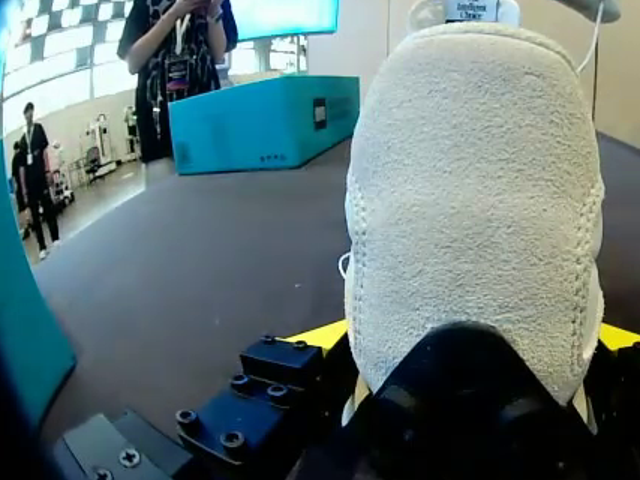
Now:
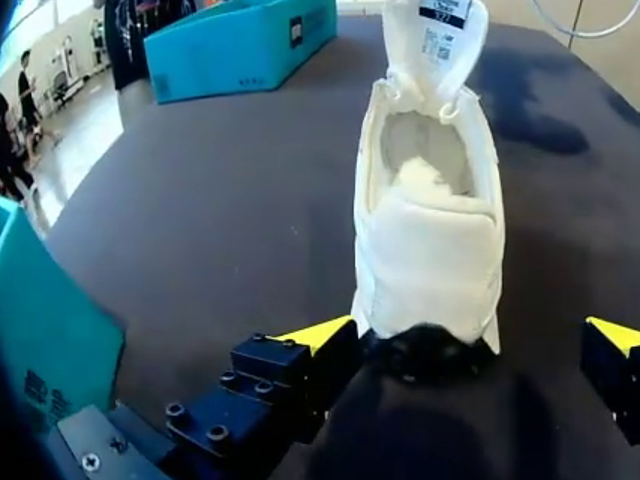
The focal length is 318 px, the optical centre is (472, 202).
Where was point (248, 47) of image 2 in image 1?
[269, 120]
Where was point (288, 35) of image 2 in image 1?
[311, 115]
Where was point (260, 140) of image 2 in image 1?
[275, 206]
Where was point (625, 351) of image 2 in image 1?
on the gripper
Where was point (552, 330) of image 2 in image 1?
out of view
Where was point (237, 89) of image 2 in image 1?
[258, 166]
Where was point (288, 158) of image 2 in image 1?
[303, 221]
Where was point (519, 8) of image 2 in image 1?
hidden
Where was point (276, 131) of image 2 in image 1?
[294, 199]
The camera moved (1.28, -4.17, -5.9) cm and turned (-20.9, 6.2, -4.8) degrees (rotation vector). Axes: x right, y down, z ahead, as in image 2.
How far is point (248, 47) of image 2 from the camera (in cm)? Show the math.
Same point in image 1: (269, 120)
Lens distortion: too large to triangulate
Estimated depth ≈ 34.5 cm
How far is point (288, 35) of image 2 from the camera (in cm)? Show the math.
Same point in image 1: (311, 115)
Lens distortion: too large to triangulate
Estimated depth ≈ 40.9 cm
